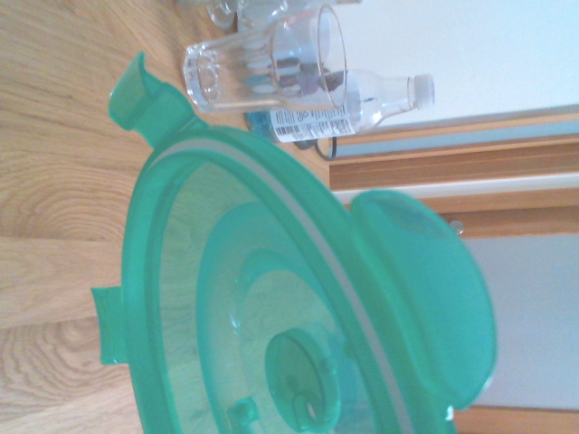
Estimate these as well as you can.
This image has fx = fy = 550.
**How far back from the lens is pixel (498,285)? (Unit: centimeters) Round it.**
211 cm

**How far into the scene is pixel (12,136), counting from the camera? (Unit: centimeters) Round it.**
33 cm

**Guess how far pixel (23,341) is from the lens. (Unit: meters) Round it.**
0.33 m

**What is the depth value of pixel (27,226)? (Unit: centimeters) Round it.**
34 cm

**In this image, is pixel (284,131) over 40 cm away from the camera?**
yes

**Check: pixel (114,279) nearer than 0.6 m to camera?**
yes

